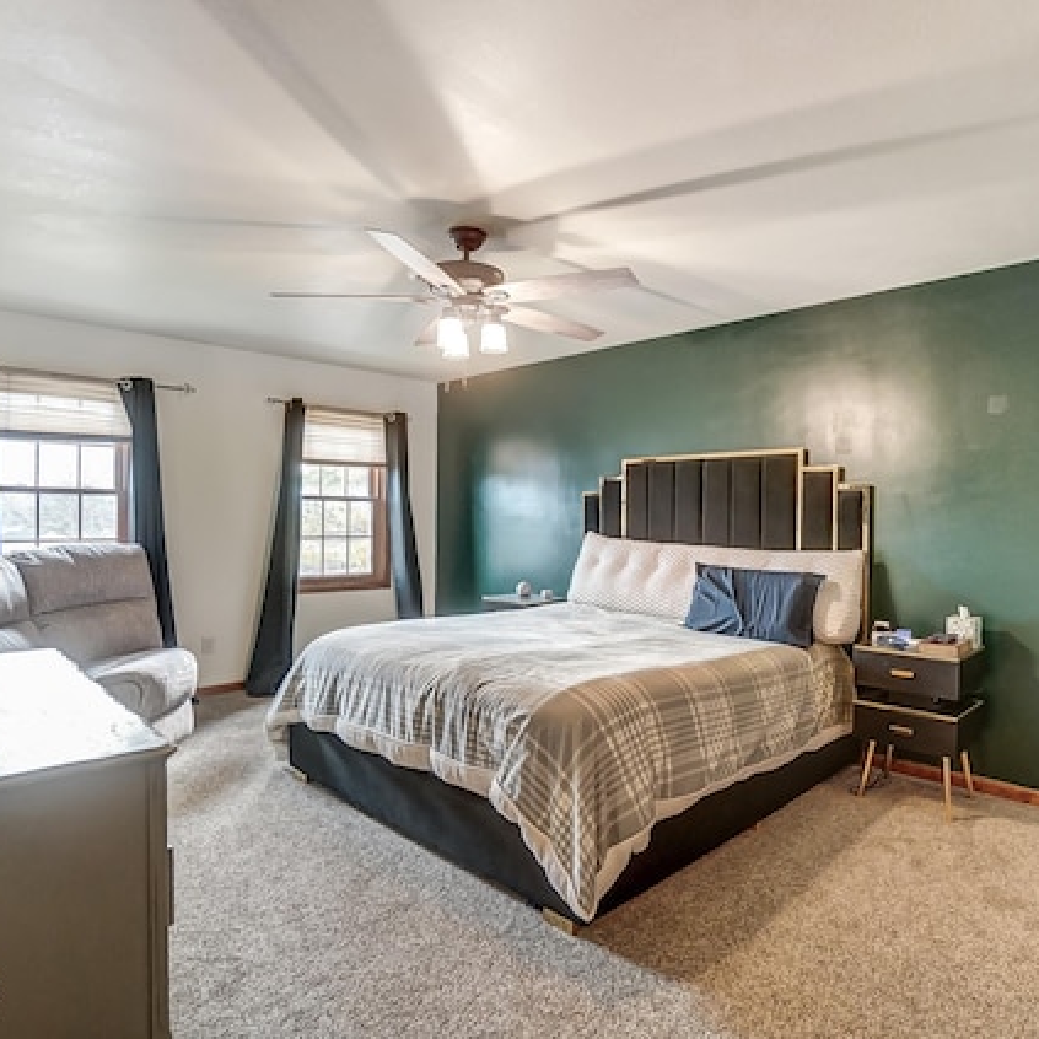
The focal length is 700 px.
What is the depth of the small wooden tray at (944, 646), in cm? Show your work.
Edges: (913, 645), (976, 650)
Physical size ≈ 28.9 cm
Size in pixels = √((976 − 913)² + (650 − 645)²) = 63 px
Depth = focal length × physical size / size in pixels = 700 × 28.9 / 63 = 321.1 cm
